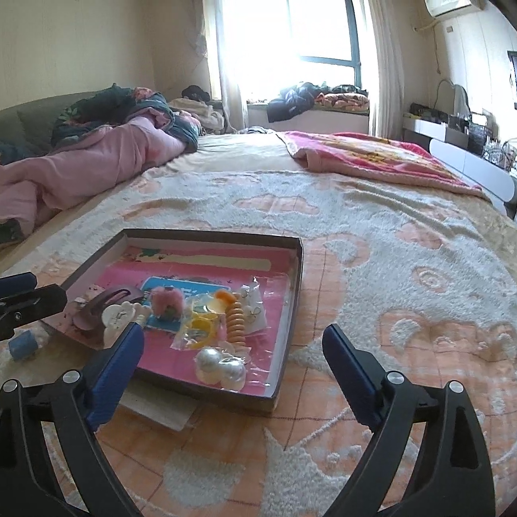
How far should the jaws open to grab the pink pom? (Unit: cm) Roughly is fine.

4 centimeters

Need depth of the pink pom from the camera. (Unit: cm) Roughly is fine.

25 centimeters

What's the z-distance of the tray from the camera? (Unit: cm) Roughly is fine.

35 centimeters

